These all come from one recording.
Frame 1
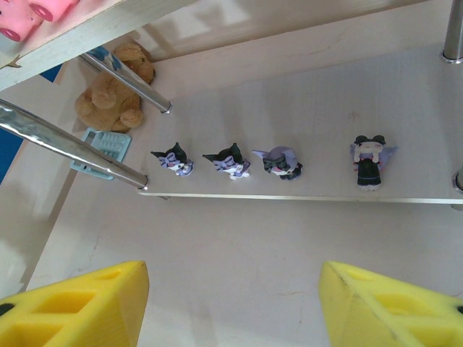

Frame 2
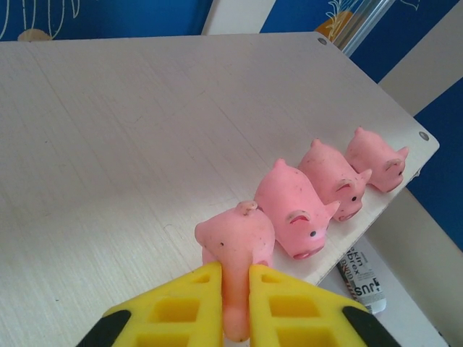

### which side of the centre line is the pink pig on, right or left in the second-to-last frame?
left

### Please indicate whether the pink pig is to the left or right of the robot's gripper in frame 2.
right

